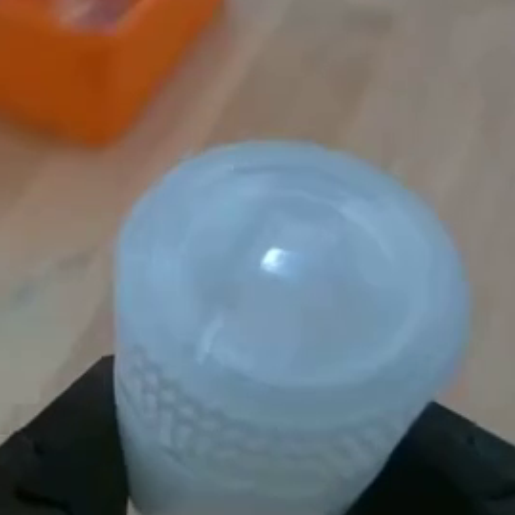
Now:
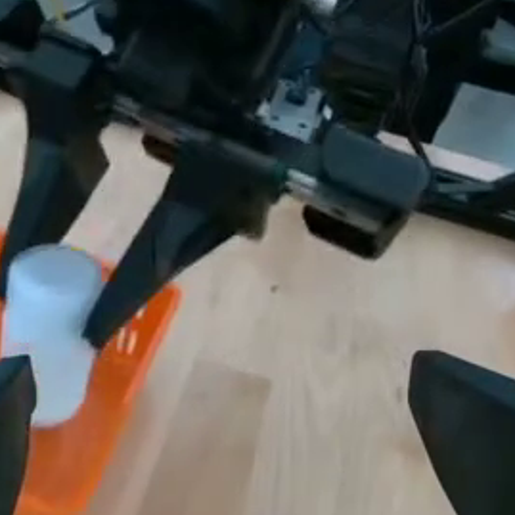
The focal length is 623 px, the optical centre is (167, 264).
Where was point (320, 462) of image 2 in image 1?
[448, 89]
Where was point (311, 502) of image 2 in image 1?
[431, 124]
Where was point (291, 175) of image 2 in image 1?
out of view
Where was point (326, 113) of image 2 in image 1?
out of view
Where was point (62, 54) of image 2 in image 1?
out of view
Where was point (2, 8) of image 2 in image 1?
out of view
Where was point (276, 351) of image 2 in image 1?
out of view
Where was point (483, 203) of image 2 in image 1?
out of view
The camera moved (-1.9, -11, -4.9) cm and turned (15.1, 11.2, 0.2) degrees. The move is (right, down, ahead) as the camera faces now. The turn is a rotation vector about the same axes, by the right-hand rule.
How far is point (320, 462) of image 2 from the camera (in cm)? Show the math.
In image 1: (448, 89)
Lens distortion: small
Corrected for the turn = (448, 89) rotated by (-15.1, -11.2, -0.2) degrees = (304, 263)
Disparity in y = 263 - 462 = -199 px
Pixels from centre = 263 - 264 = -1 px
Depth = (focal length · move down - pixels from centre · move ahead) / disparity = (623 · (-11) - (-1) · (-4.9)) / (-199) = (-6853 - 4.9) / (-199) = -6857.9 / (-199) = 34.5 cm
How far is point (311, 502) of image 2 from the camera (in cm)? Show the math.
In image 1: (431, 124)
Lens distortion: small
Corrected for the turn = (431, 124) rotated by (-15.1, -11.2, -0.2) degrees = (292, 294)
Disparity in y = 294 - 502 = -208 px
Pixels from centre = 294 - 264 = 30 px
Depth = (focal length · move down - pixels from centre · move ahead) / disparity = (623 · (-11) - 30 · (-4.9)) / (-208) = (-6853 - (-147)) / (-208) = -6706 / (-208) = 32.2 cm
